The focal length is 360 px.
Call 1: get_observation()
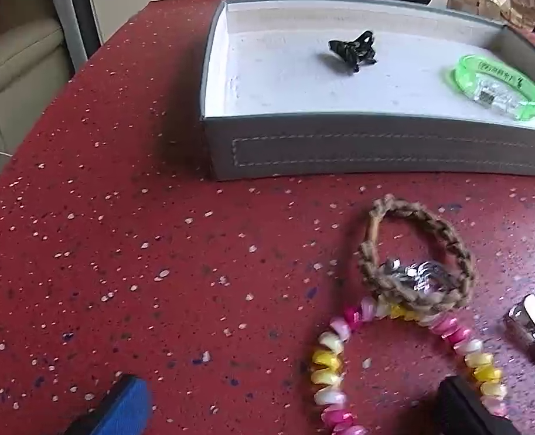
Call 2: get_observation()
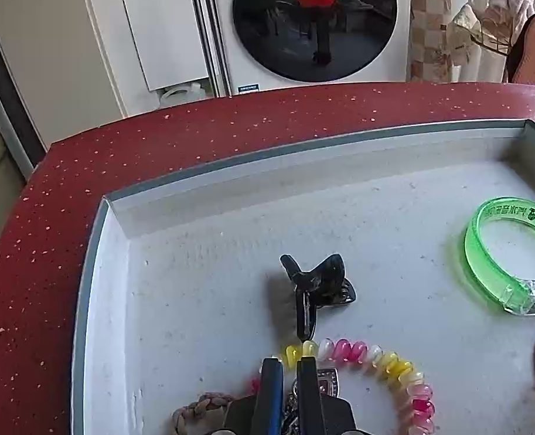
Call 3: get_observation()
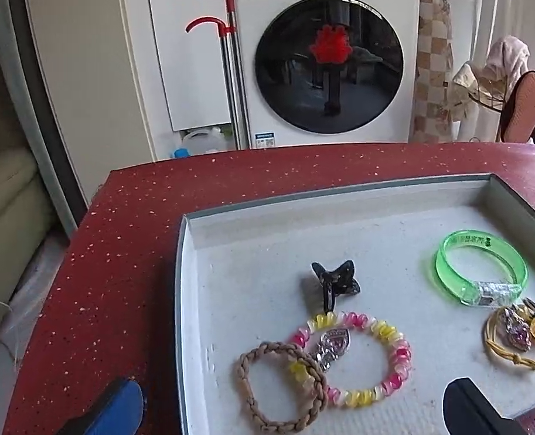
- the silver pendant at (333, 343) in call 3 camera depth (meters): 0.203
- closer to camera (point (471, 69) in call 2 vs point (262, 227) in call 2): point (262, 227) in call 2
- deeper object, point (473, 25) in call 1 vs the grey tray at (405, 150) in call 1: point (473, 25) in call 1
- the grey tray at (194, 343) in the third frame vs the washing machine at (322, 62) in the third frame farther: washing machine
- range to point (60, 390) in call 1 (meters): 0.112
